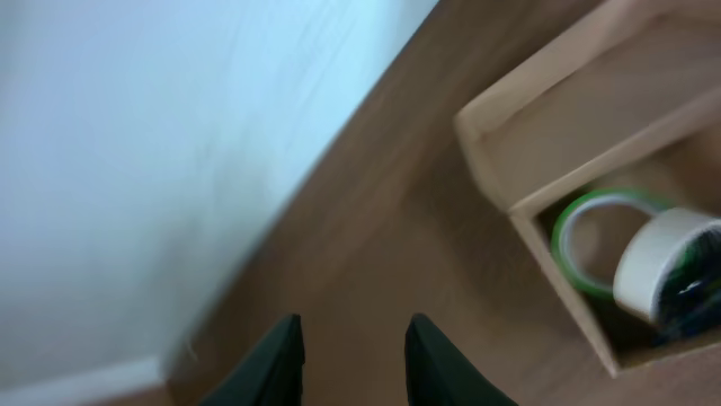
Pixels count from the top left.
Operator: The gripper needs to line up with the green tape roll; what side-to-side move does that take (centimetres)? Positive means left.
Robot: -22.2
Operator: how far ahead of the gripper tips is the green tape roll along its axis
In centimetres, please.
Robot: 19.6
